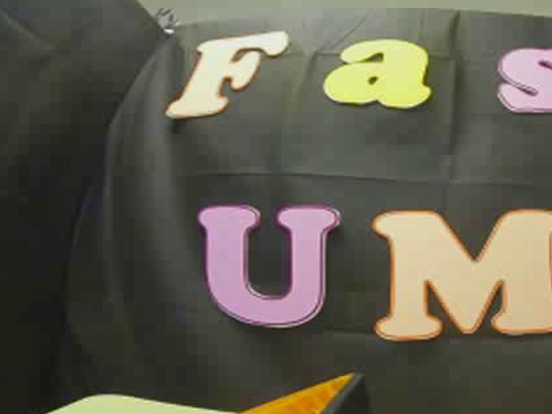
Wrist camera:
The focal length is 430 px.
Question: which one is more distant the point at (490, 270) or the point at (178, 129)
Answer: The point at (178, 129).

Question: Which of the point at (550, 377) and the point at (463, 33) is the camera farther from?
Answer: The point at (463, 33).

Question: Which lies at the greater depth: the point at (262, 101) or the point at (468, 200)?
Answer: The point at (262, 101).

Question: What's the camera's distance to the point at (283, 116)?
Answer: 904 mm.

